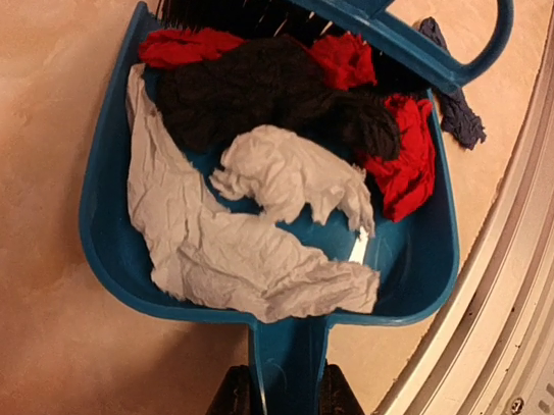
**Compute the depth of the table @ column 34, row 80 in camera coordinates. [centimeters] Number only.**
11.0

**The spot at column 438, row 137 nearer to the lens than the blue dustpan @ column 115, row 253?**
No

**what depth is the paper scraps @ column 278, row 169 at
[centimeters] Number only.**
10.2

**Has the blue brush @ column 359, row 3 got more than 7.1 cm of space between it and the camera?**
Yes

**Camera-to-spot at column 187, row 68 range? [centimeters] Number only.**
10.7

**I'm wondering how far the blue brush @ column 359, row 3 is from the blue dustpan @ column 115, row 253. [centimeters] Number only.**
10.2

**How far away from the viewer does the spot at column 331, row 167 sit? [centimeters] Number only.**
10.7

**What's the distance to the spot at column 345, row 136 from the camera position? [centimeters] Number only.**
11.4

